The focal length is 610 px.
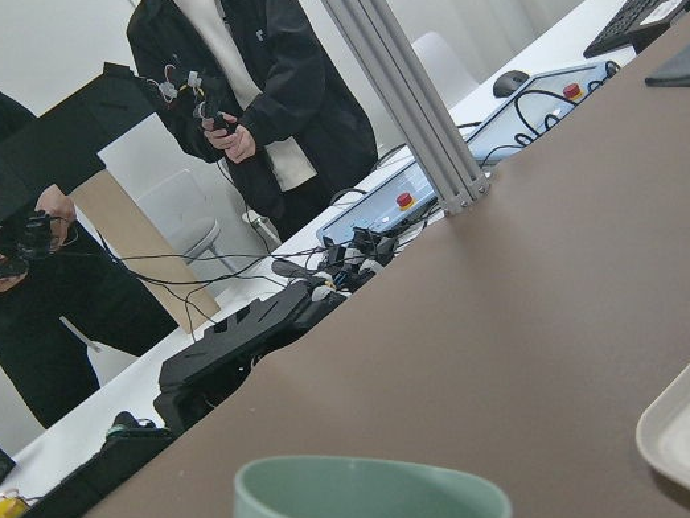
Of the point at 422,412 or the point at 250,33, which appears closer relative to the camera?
the point at 422,412

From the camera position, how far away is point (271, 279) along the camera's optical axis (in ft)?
4.406

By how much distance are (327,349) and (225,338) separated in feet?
0.624

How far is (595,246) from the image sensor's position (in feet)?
2.010

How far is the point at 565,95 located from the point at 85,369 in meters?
1.443

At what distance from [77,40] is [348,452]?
2.210m

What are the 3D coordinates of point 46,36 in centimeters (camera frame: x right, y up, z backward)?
(-110.3, 82.5, -222.2)

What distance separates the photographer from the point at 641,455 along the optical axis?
0.407 metres

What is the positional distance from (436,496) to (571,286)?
0.446 m

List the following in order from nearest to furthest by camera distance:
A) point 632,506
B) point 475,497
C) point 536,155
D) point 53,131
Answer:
point 475,497 < point 632,506 < point 536,155 < point 53,131

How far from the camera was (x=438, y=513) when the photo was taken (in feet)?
0.590

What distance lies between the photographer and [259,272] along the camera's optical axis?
142.3 centimetres

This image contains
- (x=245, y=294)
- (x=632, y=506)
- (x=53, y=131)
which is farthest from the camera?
(x=245, y=294)

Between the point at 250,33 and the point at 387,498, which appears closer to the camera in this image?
the point at 387,498

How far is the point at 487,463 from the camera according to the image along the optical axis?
47.0 centimetres

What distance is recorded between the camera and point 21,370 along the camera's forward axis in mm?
1668

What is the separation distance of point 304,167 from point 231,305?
472 mm

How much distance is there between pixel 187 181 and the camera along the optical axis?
2499 mm

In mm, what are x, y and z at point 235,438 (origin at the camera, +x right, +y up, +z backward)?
(-123, -203, -693)

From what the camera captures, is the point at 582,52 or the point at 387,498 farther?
the point at 582,52

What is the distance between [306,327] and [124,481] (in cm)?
29.5

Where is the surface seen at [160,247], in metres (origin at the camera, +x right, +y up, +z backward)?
(-0.394, 0.024, -1.299)

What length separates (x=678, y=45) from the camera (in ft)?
2.849
